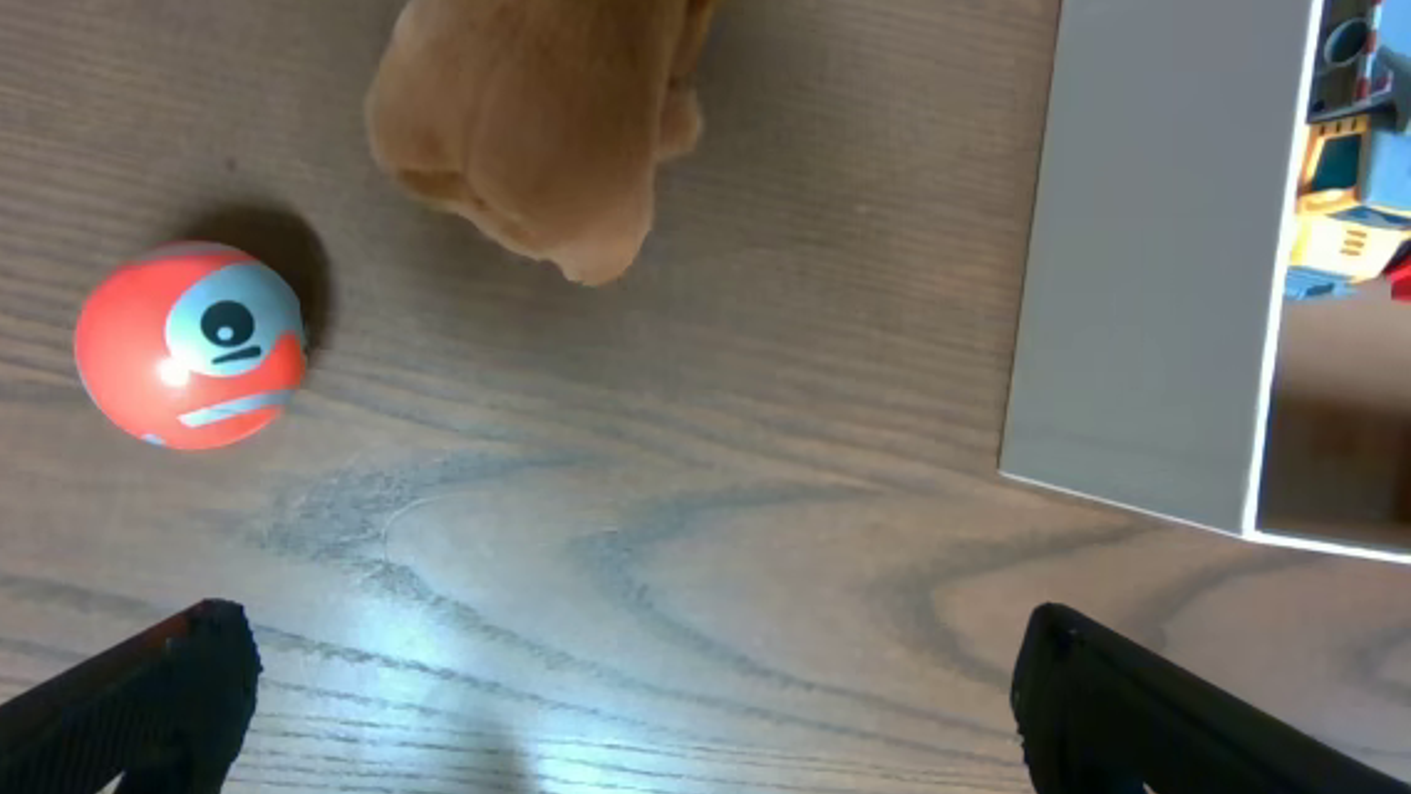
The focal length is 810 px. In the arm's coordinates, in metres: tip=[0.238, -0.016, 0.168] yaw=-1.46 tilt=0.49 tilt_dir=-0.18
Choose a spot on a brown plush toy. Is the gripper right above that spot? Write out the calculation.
Brown plush toy: at (531, 102)
Going straight down, the gripper lands at: (544, 462)
Offset right in the picture ≈ -0.008 m
Offset up in the picture ≈ 0.099 m
Picture right, in the arm's axes = (cos(yaw), sin(yaw)) = (cos(-1.46), sin(-1.46)) = (0.111, -0.994)
Picture up, in the arm's axes = (-sin(yaw), cos(yaw)) = (0.994, 0.111)
Move = offset right × picture right + offset up × picture up = -0.008 × (0.111, -0.994) + 0.099 × (0.994, 0.111) = (0.098, 0.019) m
Target = tip + move = (0.238, -0.016) + (0.098, 0.019) = (0.336, 0.003) m
Length of the move = √(0.098² + 0.019²) = 0.100 m
Lined up (within 0.02 m)? 0.100 ≥ 0.02, so no
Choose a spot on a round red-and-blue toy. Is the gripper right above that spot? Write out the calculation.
Round red-and-blue toy: at (189, 343)
Going straight down, the gripper lands at: (544, 462)
Offset right in the picture ≈ -0.094 m
Offset up in the picture ≈ 0.038 m
Picture right, in the arm's axes = (cos(yaw), sin(yaw)) = (cos(-1.46), sin(-1.46)) = (0.111, -0.994)
Picture up, in the arm's axes = (-sin(yaw), cos(yaw)) = (0.994, 0.111)
Move = offset right × picture right + offset up × picture up = -0.094 × (0.111, -0.994) + 0.038 × (0.994, 0.111) = (0.027, 0.098) m
Target = tip + move = (0.238, -0.016) + (0.027, 0.098) = (0.265, 0.082) m
Length of the move = √(0.027² + 0.098²) = 0.102 m
Lined up (within 0.02 m)? 0.102 ≥ 0.02, so no
